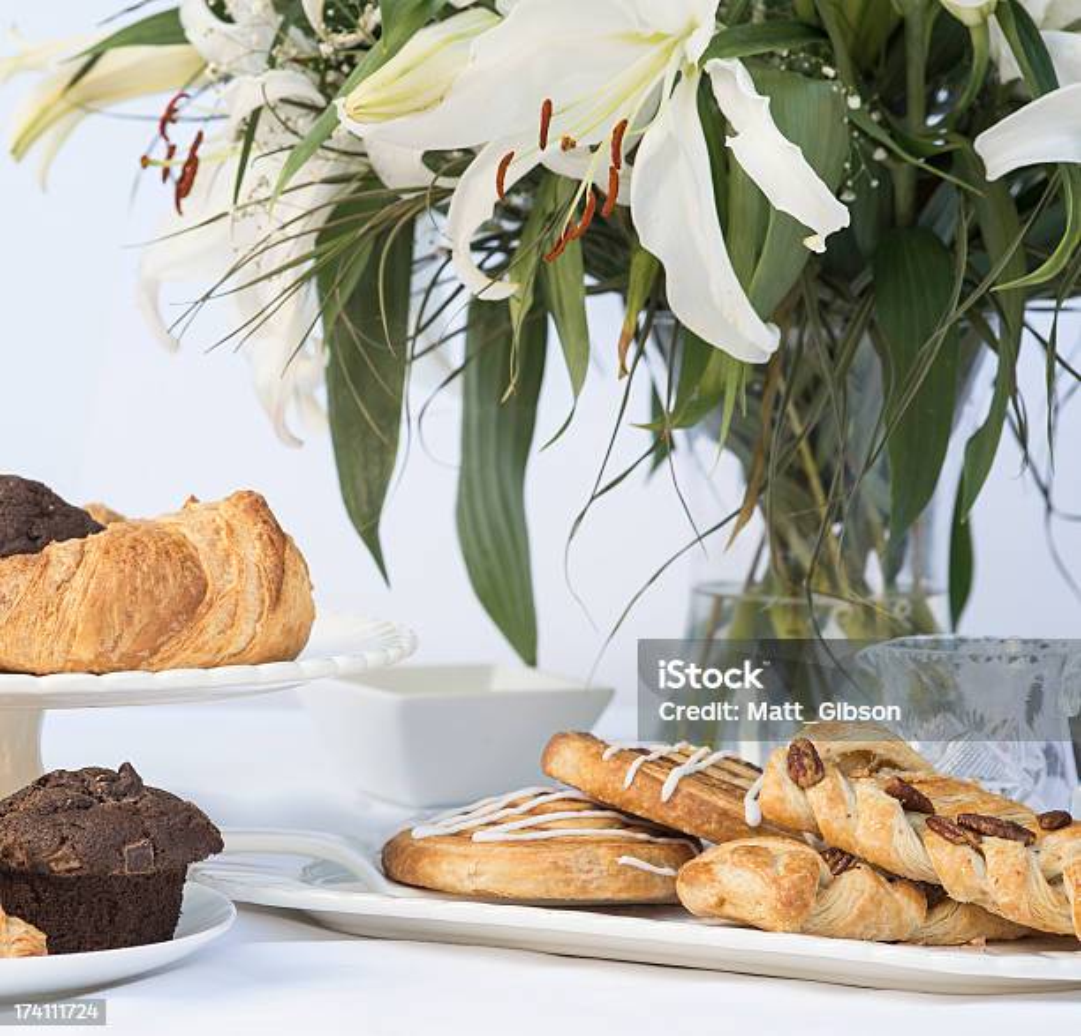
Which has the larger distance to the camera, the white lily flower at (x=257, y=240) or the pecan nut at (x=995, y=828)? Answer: The white lily flower.
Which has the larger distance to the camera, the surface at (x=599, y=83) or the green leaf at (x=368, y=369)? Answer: The green leaf at (x=368, y=369).
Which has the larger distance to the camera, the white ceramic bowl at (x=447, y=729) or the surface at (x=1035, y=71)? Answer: The white ceramic bowl at (x=447, y=729).
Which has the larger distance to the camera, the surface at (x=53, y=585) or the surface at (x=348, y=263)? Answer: The surface at (x=348, y=263).
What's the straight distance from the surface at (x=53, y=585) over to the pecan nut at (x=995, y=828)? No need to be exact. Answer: 31 cm.
